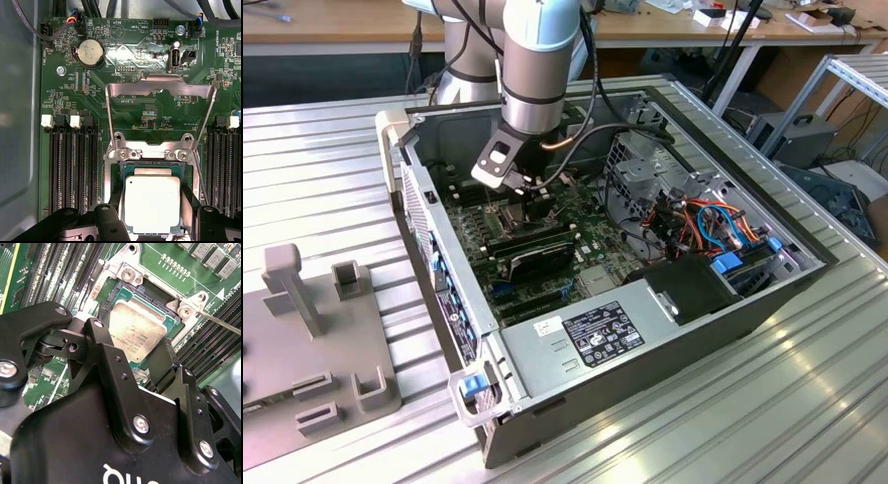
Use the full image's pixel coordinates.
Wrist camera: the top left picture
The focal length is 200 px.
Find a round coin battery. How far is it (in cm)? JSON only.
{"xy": [90, 52], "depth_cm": 15.6}
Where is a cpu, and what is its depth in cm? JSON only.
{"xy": [151, 205], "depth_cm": 15.4}
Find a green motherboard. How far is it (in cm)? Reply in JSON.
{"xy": [182, 107], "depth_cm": 16.2}
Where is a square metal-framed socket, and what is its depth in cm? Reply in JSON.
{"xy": [150, 151], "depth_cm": 15.7}
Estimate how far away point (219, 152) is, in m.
0.161
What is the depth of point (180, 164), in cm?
15.9
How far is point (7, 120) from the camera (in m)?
0.125
